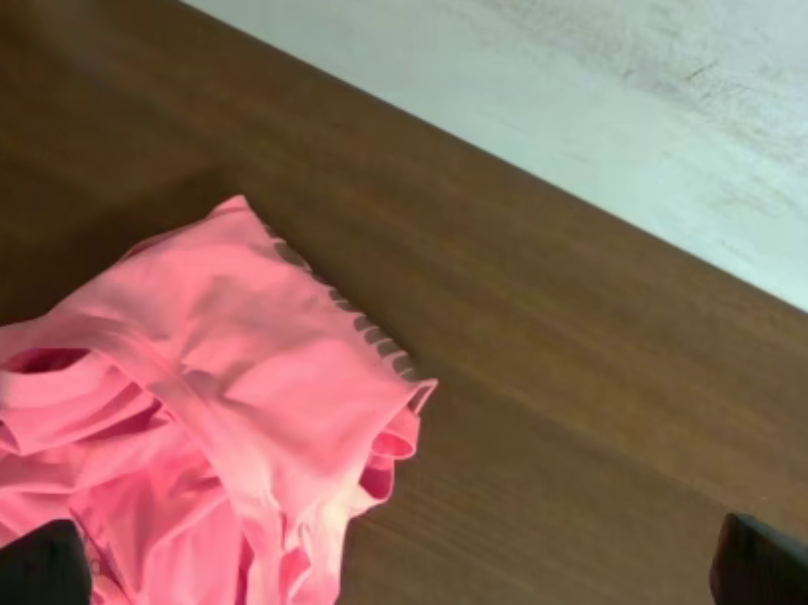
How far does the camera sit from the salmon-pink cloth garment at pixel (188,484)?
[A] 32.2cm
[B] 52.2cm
A
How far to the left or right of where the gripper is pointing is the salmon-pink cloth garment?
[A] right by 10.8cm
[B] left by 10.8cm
B
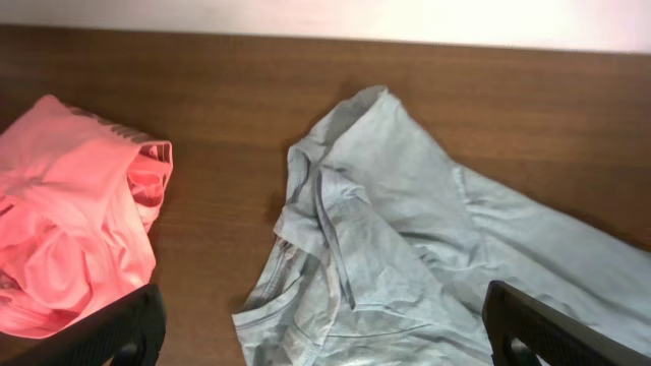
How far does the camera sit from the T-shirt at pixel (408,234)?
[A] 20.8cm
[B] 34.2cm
B
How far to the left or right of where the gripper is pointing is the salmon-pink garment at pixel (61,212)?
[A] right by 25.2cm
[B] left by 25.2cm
B
